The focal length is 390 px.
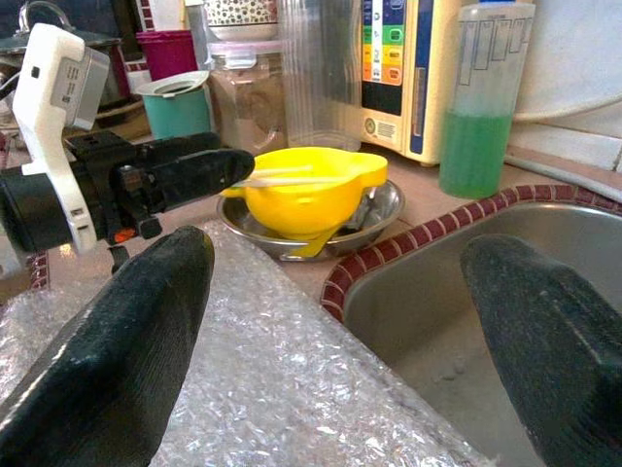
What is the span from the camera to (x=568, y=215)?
1.276 feet

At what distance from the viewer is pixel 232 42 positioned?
465 millimetres

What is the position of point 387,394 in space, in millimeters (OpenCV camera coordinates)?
(34, 75, 175)

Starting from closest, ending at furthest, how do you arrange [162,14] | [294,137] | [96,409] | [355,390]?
[96,409], [355,390], [294,137], [162,14]

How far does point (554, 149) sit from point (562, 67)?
0.093 m

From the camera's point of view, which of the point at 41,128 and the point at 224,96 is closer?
the point at 41,128

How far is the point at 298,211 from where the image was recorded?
0.297 metres

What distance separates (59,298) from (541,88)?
53.8 cm

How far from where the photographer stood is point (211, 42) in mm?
500

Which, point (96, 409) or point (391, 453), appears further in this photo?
point (391, 453)

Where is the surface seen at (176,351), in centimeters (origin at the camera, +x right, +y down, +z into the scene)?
(-2.6, 2.4, 7.4)

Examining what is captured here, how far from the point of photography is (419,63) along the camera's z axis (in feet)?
1.287

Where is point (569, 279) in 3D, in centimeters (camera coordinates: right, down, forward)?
(4.6, 0.9, 7.0)

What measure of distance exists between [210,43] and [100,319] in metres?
0.520

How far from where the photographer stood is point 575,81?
435mm

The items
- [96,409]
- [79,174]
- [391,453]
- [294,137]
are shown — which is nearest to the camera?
[96,409]

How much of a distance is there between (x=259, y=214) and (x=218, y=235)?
3.7 cm

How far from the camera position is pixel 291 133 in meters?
0.494

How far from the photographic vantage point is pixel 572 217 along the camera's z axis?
0.387 meters

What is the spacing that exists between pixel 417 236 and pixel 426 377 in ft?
0.479

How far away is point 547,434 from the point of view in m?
0.069

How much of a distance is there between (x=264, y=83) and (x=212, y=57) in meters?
0.088

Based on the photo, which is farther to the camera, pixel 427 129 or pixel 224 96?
pixel 224 96
